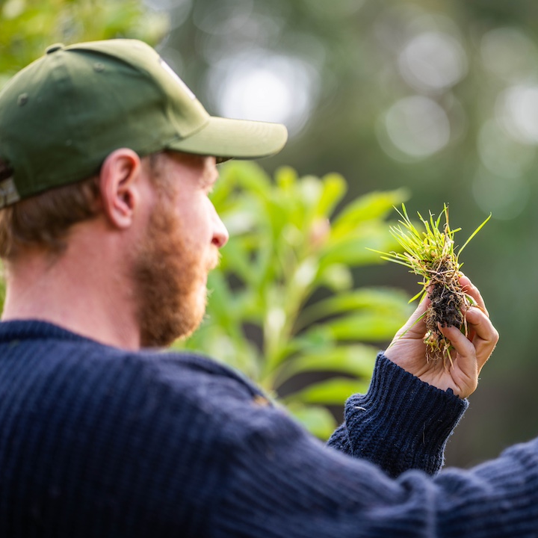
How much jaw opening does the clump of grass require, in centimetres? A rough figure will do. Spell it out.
seven centimetres

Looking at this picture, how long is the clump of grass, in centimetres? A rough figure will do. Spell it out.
fifteen centimetres

